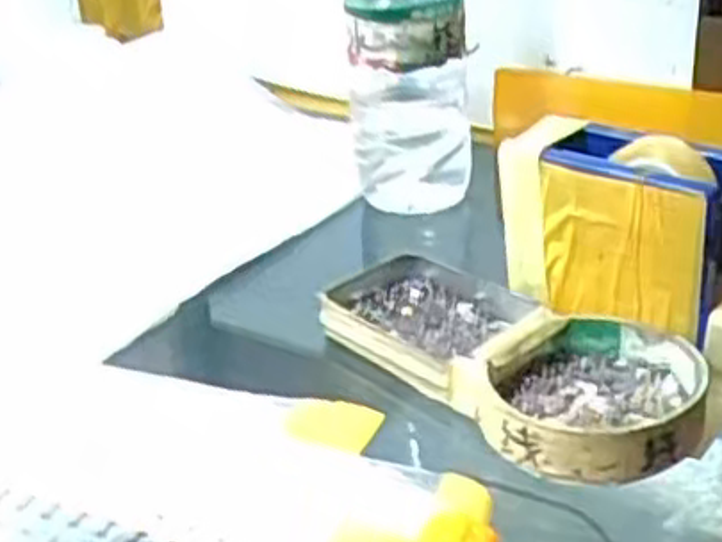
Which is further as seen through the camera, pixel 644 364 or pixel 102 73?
pixel 102 73

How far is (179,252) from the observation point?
810 millimetres

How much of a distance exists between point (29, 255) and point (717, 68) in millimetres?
493

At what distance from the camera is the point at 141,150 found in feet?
2.601

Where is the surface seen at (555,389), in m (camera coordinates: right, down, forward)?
(0.076, 0.046, 0.427)

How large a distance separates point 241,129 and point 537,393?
41.0 cm

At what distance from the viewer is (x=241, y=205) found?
2.597ft

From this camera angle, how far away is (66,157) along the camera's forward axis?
2.608 ft

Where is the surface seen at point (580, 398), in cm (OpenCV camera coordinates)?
(8.5, 4.9, 42.2)

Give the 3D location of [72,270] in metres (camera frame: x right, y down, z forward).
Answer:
(-0.210, -0.001, 0.816)

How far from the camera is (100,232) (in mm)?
813

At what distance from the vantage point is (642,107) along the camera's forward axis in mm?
633

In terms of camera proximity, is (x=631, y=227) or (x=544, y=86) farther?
(x=544, y=86)

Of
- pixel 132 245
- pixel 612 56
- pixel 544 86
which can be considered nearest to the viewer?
pixel 544 86

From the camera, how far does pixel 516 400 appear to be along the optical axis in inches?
16.73

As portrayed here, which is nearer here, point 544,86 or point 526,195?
point 526,195

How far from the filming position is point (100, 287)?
0.813m

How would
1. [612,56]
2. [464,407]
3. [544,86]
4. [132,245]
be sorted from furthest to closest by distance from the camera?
[132,245], [612,56], [544,86], [464,407]

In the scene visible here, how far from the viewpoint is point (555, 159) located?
43.9cm

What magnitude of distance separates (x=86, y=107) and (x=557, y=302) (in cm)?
44.6

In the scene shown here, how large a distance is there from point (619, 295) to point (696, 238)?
0.123 ft

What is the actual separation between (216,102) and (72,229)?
0.141 metres

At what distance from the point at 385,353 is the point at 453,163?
202 millimetres
